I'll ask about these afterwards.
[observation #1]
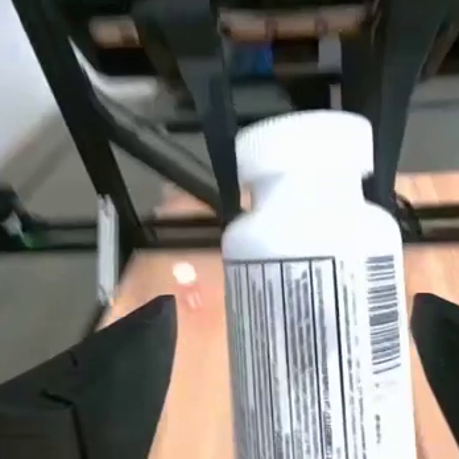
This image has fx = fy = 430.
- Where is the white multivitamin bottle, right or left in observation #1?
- right
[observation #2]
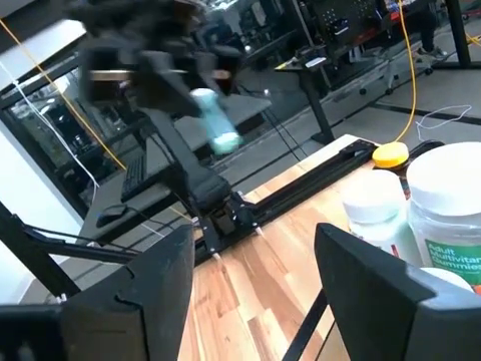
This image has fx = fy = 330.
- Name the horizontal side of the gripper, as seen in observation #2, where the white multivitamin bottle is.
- right
